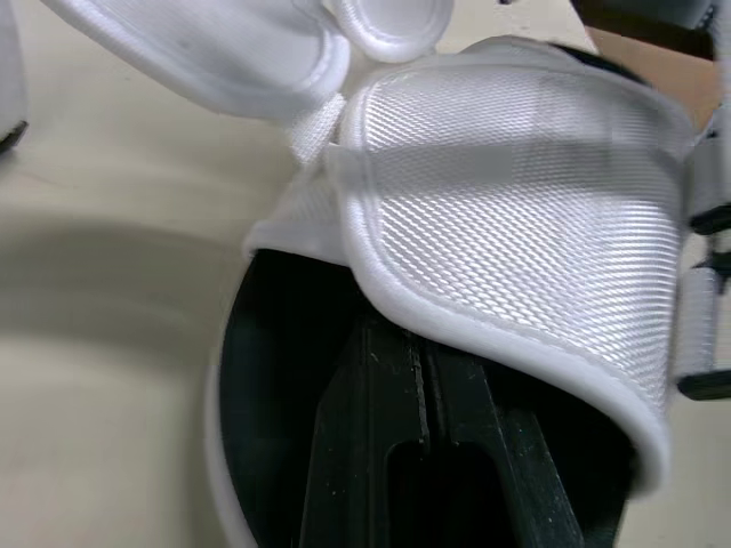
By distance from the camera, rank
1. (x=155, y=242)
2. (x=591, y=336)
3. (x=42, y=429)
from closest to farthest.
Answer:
(x=591, y=336) → (x=42, y=429) → (x=155, y=242)

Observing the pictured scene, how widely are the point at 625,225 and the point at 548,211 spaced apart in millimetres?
16

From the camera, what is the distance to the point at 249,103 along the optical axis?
3.67 inches

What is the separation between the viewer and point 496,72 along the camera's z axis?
114 millimetres

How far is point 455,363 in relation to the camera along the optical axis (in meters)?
0.065

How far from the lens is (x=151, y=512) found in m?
0.087

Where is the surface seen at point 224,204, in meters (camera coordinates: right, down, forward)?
(-0.048, -0.023, 0.151)

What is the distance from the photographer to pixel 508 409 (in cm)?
6.2

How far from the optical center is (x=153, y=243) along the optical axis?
0.438ft

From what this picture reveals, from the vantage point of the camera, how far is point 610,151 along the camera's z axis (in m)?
0.101

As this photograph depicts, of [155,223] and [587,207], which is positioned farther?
[155,223]

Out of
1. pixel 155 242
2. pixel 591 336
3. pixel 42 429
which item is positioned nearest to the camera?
pixel 591 336

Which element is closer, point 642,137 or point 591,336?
point 591,336

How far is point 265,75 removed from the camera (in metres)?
0.094

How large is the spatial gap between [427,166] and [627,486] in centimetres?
6.6

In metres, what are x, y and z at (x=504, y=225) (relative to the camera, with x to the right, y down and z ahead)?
(0.025, -0.009, 0.082)

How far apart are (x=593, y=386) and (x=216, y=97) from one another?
0.276 ft

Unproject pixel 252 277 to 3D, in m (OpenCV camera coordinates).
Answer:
(-0.028, 0.001, 0.109)

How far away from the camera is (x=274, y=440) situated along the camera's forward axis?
0.299 feet

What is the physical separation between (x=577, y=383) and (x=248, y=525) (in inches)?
2.51

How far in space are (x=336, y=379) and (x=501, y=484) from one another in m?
0.026

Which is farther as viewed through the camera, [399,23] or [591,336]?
[399,23]
